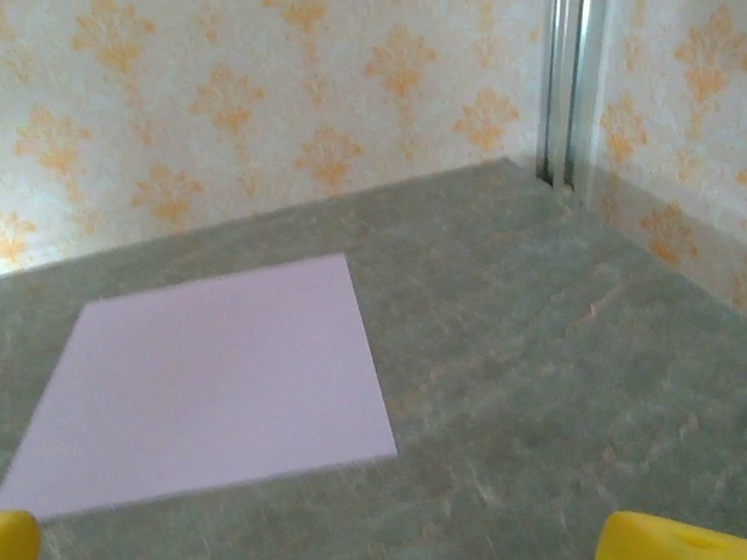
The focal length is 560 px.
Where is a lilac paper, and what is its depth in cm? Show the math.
Location: (236, 377)
Edges: (34, 414), (369, 354)
Apparent span = √((369 - 34)² + (414 - 354)²) = 340 px
Actual span ≈ 19.8 cm
Depth = focal length · actual span / apparent span = 560 · 19.8 / 340 = 32.6 cm
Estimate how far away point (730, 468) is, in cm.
22.2
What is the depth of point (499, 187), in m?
0.47
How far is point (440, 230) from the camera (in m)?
0.42
